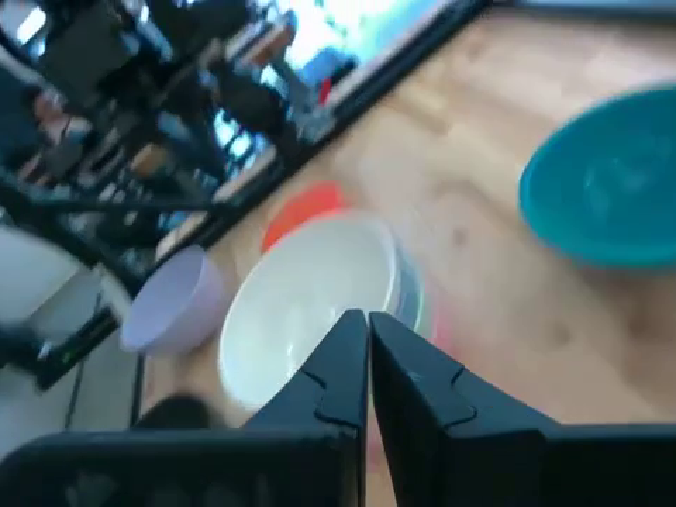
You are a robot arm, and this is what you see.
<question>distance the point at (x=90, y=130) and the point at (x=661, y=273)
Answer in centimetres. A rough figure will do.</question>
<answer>Somewhere around 41 centimetres.</answer>
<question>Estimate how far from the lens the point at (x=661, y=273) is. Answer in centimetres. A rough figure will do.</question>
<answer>Approximately 30 centimetres.</answer>
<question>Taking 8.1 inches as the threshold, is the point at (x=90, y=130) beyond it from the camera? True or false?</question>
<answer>true</answer>
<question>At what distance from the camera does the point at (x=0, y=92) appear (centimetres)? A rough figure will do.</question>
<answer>About 269 centimetres.</answer>
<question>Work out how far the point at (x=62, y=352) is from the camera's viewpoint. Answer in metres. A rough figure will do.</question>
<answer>0.83 metres or so.</answer>
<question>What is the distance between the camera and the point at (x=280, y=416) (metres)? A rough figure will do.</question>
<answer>Estimated at 0.06 metres.</answer>
